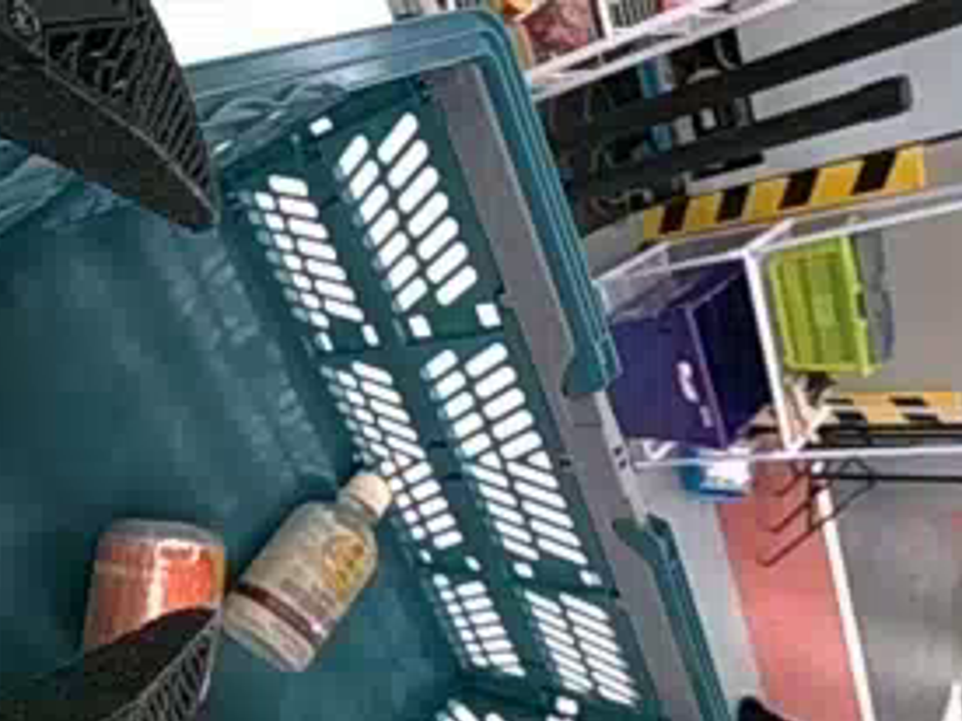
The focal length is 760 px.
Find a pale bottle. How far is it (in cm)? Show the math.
Pixel: (306, 579)
Edge pixels: (252, 653), (378, 476)
Apparent size = sqrt((378 - 252)**2 + (653 - 476)**2) = 217 px
Actual size ~ 13.8 cm
Distance from the camera = focal length * actual size / apparent size = 760 * 13.8 / 217 = 48.3 cm
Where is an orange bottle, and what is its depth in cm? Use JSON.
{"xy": [152, 575], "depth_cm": 39.1}
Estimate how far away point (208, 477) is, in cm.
47.1
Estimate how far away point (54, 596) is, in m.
0.408
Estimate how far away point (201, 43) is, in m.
0.473
